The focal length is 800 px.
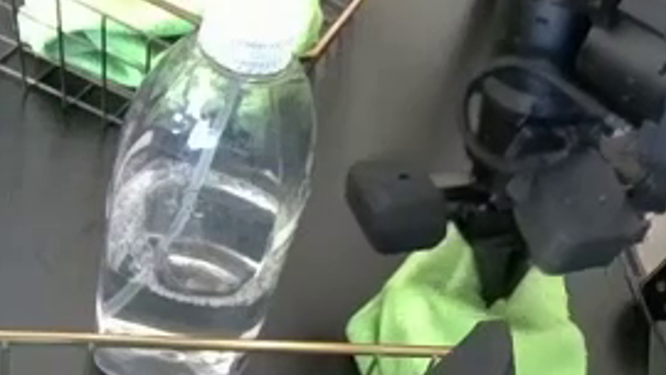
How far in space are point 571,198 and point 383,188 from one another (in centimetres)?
9.3

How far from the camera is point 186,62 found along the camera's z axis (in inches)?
12.30

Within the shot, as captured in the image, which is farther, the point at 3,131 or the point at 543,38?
the point at 3,131

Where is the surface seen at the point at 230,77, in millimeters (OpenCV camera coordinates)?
(-34, -39, 301)

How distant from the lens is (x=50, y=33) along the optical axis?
535 millimetres

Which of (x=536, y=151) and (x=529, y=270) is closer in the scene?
(x=536, y=151)

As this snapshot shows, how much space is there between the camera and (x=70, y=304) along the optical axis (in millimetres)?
444

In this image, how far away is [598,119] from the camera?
1.188 feet

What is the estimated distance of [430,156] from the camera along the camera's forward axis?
0.597 m

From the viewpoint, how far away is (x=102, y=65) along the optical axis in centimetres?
52.9

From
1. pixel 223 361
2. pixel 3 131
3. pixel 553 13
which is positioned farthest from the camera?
pixel 3 131

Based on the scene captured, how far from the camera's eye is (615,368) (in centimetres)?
49.7

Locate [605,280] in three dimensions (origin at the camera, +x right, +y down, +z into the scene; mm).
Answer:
(195, 67, 549)

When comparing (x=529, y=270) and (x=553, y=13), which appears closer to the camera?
(x=553, y=13)

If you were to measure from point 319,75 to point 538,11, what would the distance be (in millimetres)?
280

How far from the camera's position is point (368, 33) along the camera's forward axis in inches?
26.68

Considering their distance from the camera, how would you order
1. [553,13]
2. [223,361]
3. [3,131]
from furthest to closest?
[3,131] → [223,361] → [553,13]

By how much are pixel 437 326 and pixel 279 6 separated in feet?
0.659

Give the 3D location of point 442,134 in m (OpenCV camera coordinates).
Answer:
(0.086, -0.041, 0.618)

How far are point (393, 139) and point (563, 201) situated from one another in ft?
0.793

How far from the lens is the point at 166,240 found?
34.3 centimetres

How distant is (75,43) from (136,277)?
22.5 cm

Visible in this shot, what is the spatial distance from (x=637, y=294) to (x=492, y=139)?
0.730 feet
